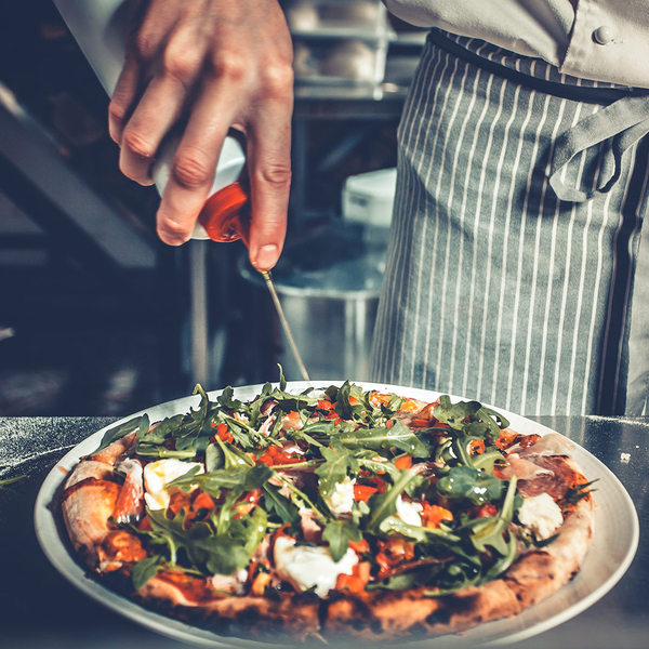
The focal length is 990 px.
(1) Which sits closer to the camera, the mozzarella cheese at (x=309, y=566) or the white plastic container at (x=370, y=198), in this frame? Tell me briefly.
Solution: Going with the mozzarella cheese.
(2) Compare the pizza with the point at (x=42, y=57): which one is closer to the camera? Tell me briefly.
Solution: The nearer one is the pizza.
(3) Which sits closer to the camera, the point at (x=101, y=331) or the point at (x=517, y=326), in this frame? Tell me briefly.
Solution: The point at (x=517, y=326), I think.
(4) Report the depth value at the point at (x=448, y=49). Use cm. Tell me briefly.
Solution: Somewhere near 82.1 centimeters.
